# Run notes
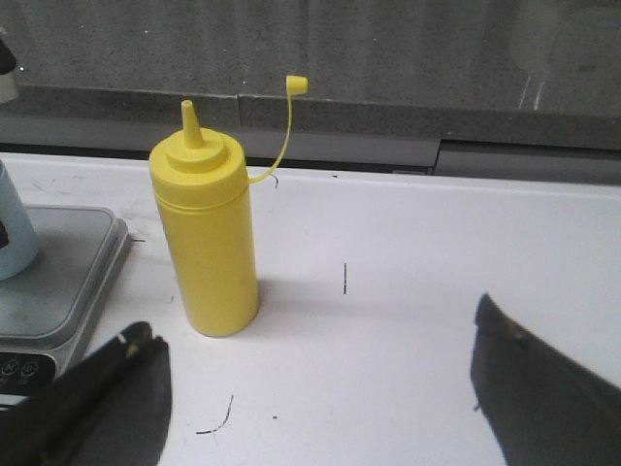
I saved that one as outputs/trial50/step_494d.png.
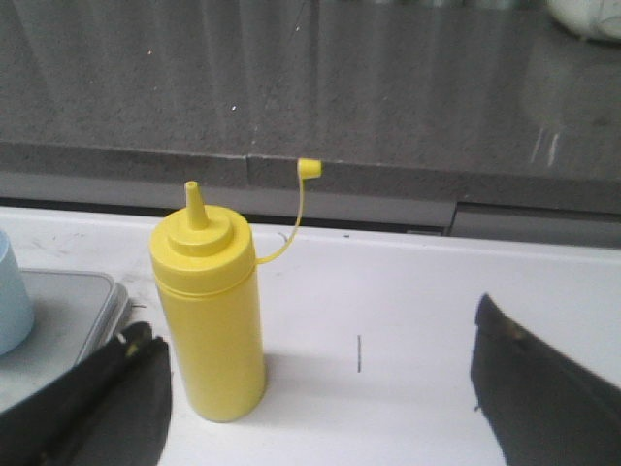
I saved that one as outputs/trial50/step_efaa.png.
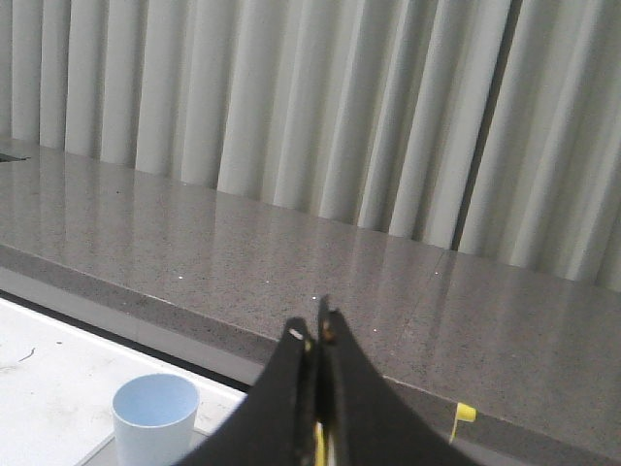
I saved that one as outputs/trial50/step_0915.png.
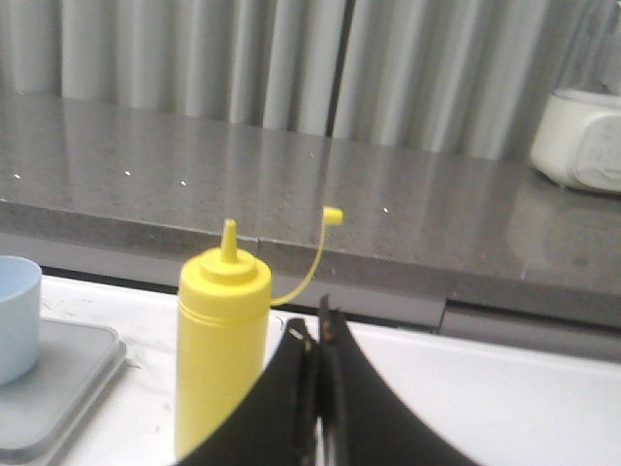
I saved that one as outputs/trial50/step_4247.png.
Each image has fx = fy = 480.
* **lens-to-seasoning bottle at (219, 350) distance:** 31.5 cm.
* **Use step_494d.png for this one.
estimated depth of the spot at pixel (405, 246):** 47.8 cm.
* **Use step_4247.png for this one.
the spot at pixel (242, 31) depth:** 104.3 cm.
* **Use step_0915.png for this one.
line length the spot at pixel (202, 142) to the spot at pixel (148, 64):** 26.5 cm.
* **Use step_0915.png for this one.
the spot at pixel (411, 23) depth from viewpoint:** 107.7 cm.
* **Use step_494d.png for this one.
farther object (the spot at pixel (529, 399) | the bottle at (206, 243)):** The bottle at (206, 243).
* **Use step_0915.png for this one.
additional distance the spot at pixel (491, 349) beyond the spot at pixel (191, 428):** 25.0 cm.
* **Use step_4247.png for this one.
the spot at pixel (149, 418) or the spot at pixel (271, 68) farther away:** The spot at pixel (271, 68).
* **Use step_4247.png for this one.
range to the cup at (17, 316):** 34.4 cm.
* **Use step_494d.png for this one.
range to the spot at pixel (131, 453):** 9.8 cm.
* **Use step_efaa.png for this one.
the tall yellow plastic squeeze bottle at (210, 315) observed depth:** 28.4 cm.
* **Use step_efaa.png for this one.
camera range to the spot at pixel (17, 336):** 36.2 cm.
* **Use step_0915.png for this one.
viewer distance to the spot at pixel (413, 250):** 107.5 cm.
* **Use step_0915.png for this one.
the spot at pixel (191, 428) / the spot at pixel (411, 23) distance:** 96.2 cm.
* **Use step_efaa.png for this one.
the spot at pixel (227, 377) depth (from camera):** 33.0 cm.
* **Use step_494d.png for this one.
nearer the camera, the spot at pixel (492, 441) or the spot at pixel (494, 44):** The spot at pixel (492, 441).
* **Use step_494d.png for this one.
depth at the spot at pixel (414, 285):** 44.3 cm.
